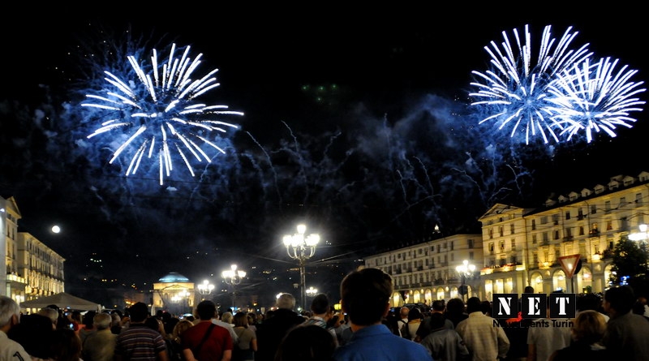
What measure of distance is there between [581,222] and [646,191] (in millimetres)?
11348

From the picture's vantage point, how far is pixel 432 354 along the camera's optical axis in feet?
28.1

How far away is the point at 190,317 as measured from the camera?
17609 mm

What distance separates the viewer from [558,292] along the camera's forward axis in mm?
10820

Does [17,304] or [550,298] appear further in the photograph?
[550,298]

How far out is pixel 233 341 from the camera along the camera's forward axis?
1194 centimetres

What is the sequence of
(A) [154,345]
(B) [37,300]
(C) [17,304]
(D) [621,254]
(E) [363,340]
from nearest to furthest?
(E) [363,340] < (C) [17,304] < (A) [154,345] < (B) [37,300] < (D) [621,254]

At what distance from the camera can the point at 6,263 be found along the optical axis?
66.5 metres

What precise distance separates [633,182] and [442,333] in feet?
210

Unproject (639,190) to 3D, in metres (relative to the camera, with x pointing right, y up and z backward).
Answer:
(28.94, -0.89, -65.75)

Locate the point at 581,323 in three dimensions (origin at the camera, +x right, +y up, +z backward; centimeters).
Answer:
(228, -127, -636)

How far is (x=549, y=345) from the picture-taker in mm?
9859

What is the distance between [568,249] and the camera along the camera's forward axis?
77.8 meters

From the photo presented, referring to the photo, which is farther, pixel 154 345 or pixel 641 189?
pixel 641 189

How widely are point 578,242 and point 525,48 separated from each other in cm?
5123

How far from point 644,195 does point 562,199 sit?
14.9m

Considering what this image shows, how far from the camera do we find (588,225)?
7394 centimetres

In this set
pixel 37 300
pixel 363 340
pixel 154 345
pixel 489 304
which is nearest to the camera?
pixel 363 340

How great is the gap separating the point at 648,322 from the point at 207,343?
531cm

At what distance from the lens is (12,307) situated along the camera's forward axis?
599 centimetres

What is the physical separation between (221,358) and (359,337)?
19.2 ft

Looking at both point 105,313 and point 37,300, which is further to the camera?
point 37,300

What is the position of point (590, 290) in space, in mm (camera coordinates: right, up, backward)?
(10887, -4488, -29344)
